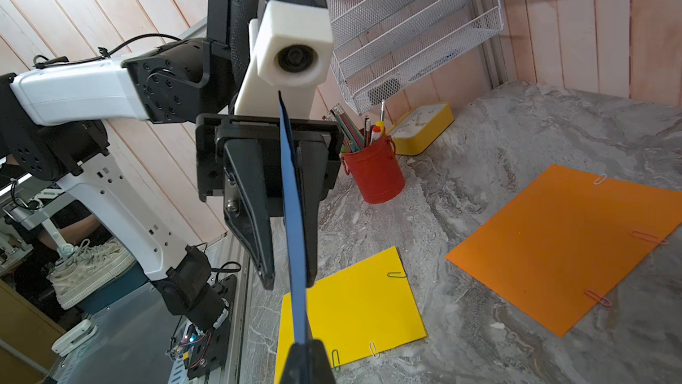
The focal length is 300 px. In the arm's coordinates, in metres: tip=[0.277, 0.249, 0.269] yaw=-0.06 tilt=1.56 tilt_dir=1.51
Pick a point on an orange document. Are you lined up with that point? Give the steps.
Orange document: at (581, 226)
Where the gripper would land if it went straight down: below the picture
Offset right in the picture ≈ 0.232 m
Offset up in the picture ≈ 0.239 m
Picture right, in the arm's axes = (cos(yaw), sin(yaw)) = (cos(-0.06), sin(-0.06)) = (0.998, -0.060)
Picture up, in the arm's axes = (-sin(yaw), cos(yaw)) = (0.060, 0.998)
Move = offset right * picture right + offset up * picture up = 0.232 * (0.998, -0.060) + 0.239 * (0.060, 0.998) = (0.246, 0.225) m
Goal = tip + move = (0.277, 0.249) + (0.246, 0.225) = (0.523, 0.474) m
Length of the move = sqrt(0.246^2 + 0.225^2) = 0.333 m
Lined up (within 0.02 m)? 0.333 >= 0.02, so no
